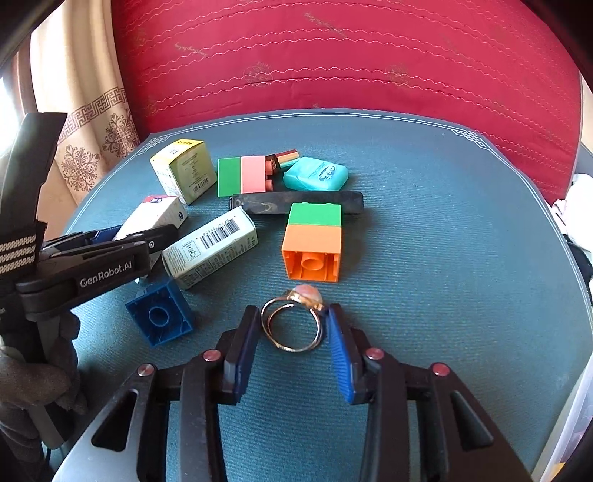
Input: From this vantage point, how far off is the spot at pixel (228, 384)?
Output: 2.5 inches
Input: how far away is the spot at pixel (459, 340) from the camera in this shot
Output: 4.0 inches
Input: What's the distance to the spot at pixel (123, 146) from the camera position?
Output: 16.4 inches
